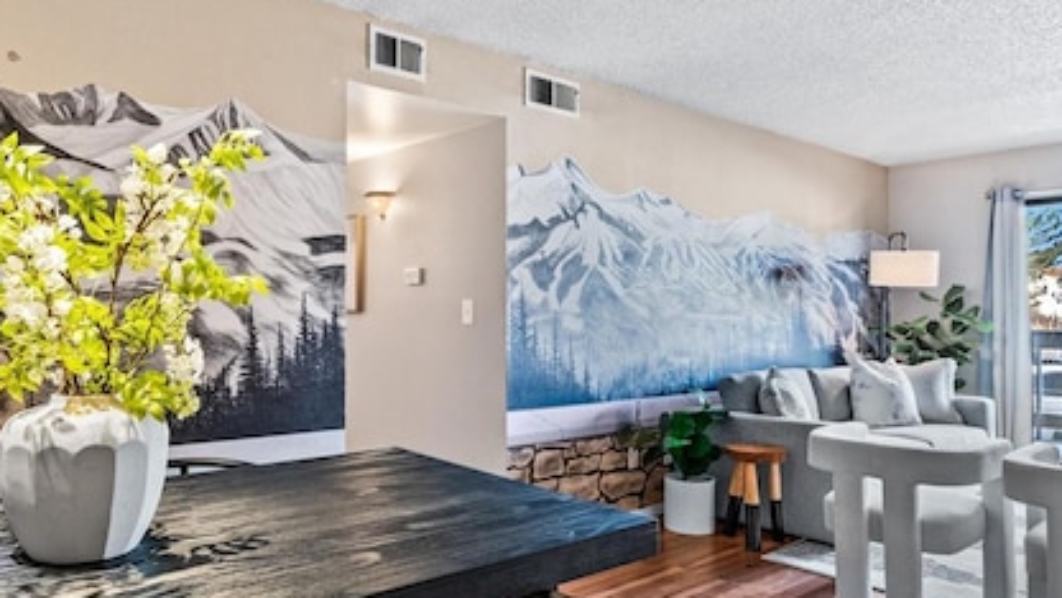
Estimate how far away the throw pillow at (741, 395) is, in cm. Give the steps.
Edge pixels: (717, 388), (762, 388)
True size: about 26.6 cm
Apparent size = 762 - 717 = 45 px
Focal length: about 770 px
Distance from the camera = focal length * true size / apparent size = 770 * 26.6 / 45 = 455.2 cm
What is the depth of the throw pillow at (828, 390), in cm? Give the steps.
Edge pixels: (830, 367), (830, 421)
True size: about 35.8 cm
Apparent size = 421 - 367 = 54 px
Distance from the camera = focal length * true size / apparent size = 770 * 35.8 / 54 = 510.5 cm
